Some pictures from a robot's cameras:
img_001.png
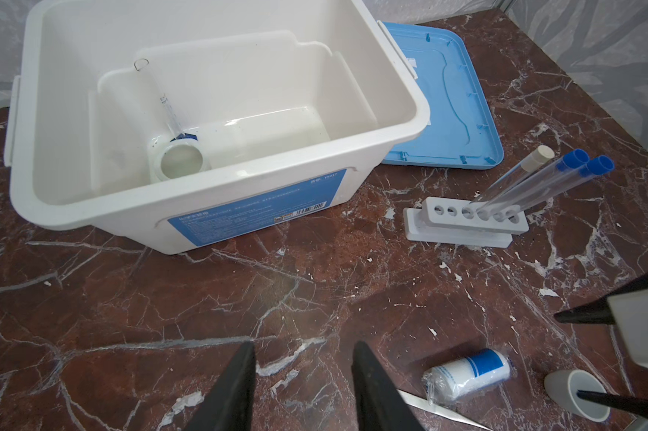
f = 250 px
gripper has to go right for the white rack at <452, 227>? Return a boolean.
true
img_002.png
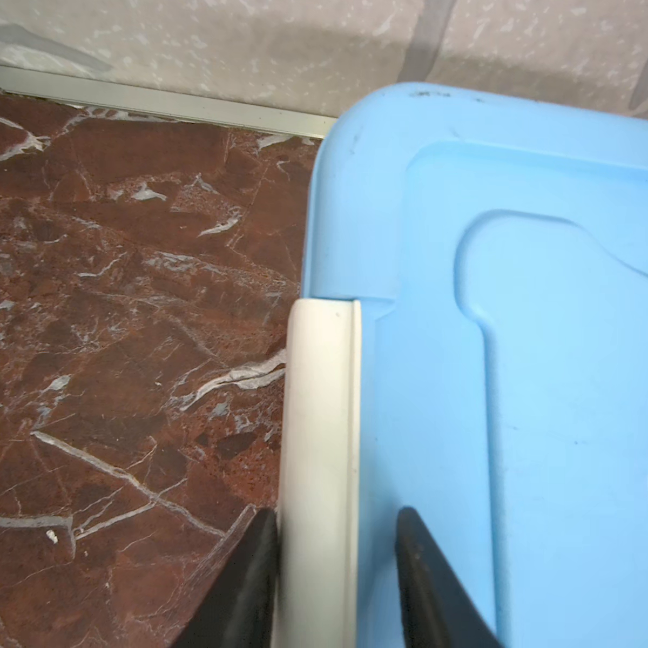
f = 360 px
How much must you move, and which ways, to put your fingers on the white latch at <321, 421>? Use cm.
That's 0.3 centimeters to the left, 2.4 centimeters up and 1.2 centimeters forward.
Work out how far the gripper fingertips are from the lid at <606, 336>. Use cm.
10.2 centimeters.
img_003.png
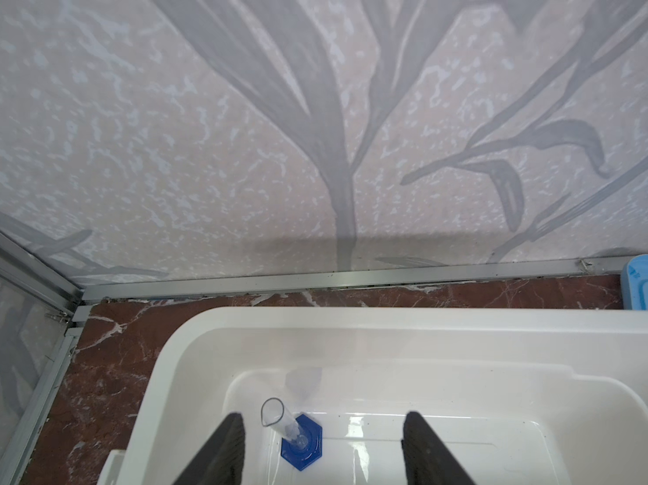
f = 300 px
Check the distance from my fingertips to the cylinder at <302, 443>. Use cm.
Approximately 21.7 centimeters.
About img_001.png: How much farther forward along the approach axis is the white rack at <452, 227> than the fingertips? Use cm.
Close to 22.9 centimeters.
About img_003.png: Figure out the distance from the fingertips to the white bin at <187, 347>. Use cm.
That's about 10.5 centimeters.
